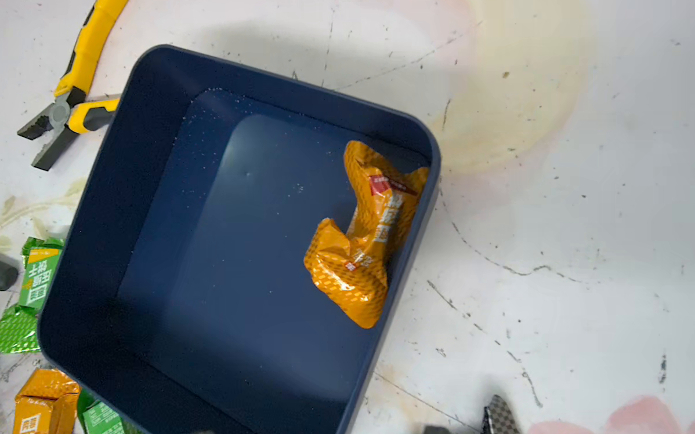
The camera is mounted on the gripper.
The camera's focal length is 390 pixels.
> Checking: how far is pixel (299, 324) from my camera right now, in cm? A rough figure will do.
24 cm
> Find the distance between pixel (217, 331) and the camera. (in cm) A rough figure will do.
25 cm
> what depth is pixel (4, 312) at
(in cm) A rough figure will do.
27 cm
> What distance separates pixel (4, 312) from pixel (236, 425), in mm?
198 mm
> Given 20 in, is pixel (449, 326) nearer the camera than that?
yep
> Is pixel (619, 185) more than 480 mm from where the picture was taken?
nope
